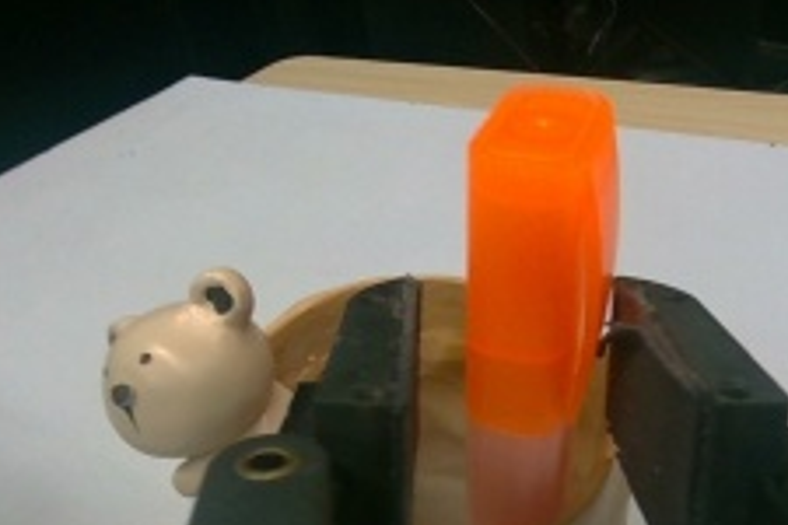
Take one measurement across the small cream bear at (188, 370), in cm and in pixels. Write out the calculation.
Physical size: about 2.8 cm
Endpoints: (124, 439), (254, 302)
Apparent size = sqrt((254 - 124)^2 + (439 - 302)^2) = 189 px
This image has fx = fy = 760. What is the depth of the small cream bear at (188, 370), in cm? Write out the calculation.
Distance = focal length * physical size / apparent size = 760 * 2.8 / 189 = 11.3 cm
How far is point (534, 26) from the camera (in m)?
1.524
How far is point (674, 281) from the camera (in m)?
0.267
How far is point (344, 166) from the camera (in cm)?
38.6
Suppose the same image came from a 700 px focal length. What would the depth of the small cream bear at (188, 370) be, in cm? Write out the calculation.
Distance = focal length * physical size / apparent size = 700 * 2.8 / 189 = 10.4 cm
